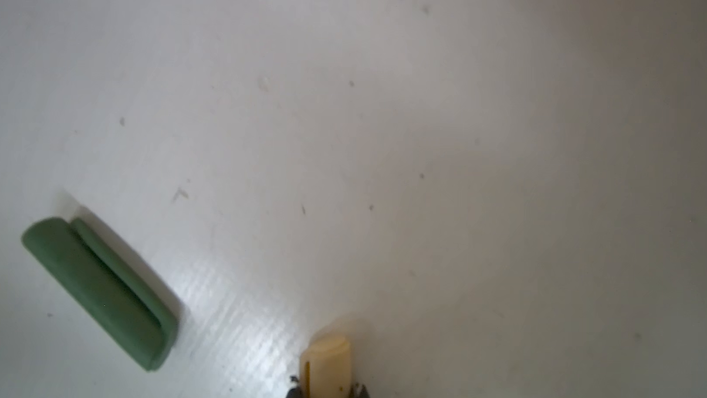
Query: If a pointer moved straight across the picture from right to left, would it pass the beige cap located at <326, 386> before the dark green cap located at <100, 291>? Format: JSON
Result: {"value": "yes"}
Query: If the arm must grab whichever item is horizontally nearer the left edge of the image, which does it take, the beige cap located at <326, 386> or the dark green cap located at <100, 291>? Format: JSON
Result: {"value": "the dark green cap"}
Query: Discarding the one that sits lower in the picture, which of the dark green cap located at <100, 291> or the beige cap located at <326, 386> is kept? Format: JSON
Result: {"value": "the dark green cap"}
